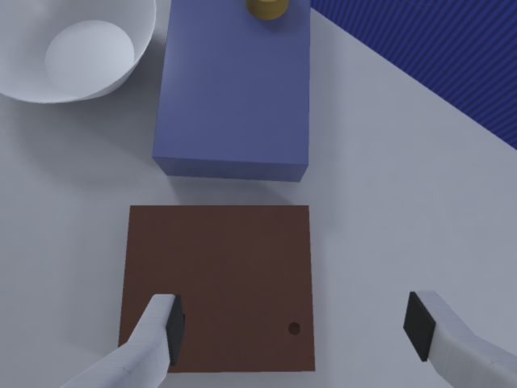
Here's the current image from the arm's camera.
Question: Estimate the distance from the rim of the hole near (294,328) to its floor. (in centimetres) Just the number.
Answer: 0.4

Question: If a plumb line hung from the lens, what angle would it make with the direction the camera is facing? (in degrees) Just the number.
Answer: 14

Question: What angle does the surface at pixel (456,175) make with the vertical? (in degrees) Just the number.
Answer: 90

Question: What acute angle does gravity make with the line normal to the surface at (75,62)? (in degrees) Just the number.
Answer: 0

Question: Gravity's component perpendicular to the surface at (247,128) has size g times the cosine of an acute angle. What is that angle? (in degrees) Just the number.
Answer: 0

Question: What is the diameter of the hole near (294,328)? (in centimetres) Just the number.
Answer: 0.8

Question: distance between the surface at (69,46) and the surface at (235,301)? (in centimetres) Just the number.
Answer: 24.7

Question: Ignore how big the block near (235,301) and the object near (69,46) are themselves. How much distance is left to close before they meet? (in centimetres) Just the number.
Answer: 7.6

